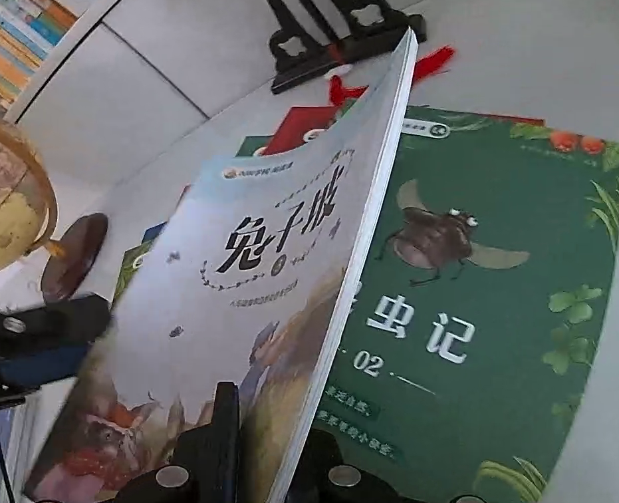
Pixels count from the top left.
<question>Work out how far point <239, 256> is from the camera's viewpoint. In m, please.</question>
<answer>~0.188 metres</answer>
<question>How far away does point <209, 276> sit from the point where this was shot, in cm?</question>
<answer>~18.7 centimetres</answer>
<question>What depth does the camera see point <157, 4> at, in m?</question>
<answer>~0.333 metres</answer>
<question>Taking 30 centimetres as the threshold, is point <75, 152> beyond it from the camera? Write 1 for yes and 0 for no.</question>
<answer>1</answer>
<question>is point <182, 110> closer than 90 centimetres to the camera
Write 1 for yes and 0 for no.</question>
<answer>1</answer>
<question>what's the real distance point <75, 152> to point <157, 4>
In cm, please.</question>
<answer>~23.9 centimetres</answer>
